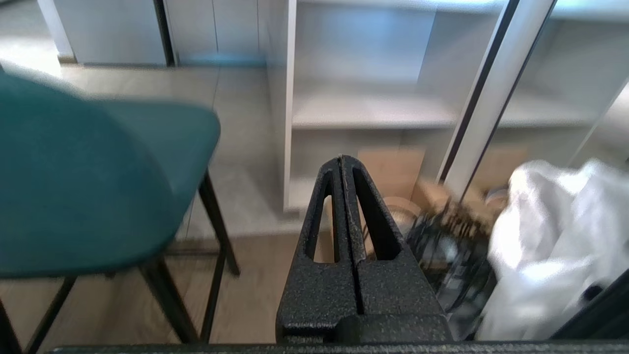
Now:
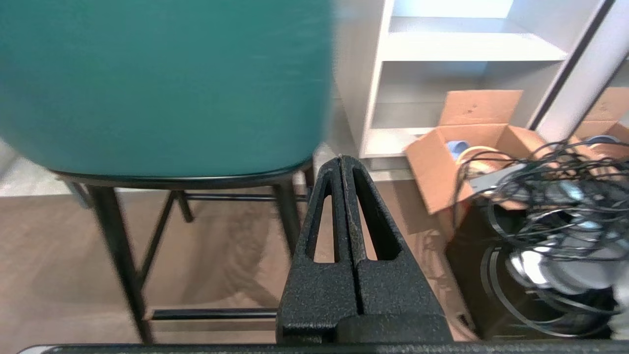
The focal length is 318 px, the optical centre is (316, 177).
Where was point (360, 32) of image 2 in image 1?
[280, 95]
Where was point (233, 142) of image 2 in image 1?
[58, 252]
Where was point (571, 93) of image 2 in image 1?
[465, 153]
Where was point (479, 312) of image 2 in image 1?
out of view
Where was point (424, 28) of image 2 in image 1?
[338, 91]
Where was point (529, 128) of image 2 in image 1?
[438, 183]
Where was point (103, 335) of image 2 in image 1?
out of view
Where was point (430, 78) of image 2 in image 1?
[357, 130]
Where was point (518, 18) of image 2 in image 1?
[425, 83]
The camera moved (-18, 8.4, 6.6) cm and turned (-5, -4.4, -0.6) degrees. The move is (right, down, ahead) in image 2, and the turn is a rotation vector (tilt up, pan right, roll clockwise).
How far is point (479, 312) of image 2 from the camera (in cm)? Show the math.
In image 1: out of view, so can't triangulate
Depth ≈ 75.7 cm
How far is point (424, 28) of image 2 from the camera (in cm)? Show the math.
In image 1: (338, 91)
Lens distortion: small
Corrected for the turn = (338, 91) rotated by (5, 4.4, 0.6) degrees = (365, 60)
Disparity in x = 365 - 424 = -59 px
Pixels from centre = 365 - 316 = 49 px
Depth = (focal length * move right - pixels from centre * move ahead) / disparity = (318 * (-18) - 49 * 6.6) / (-59) = (-5724 - 323.4) / (-59) = -6047.4 / (-59) = 102.5 cm
